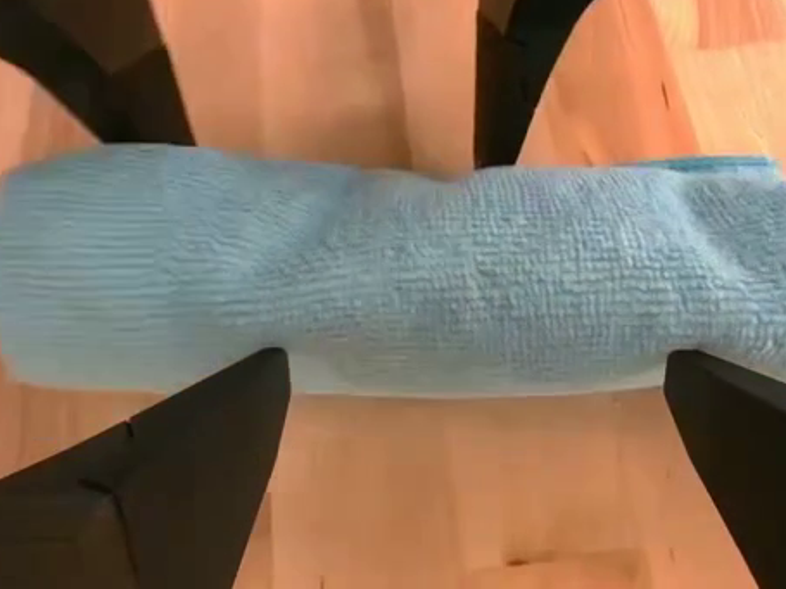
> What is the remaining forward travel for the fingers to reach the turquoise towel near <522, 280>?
6 mm
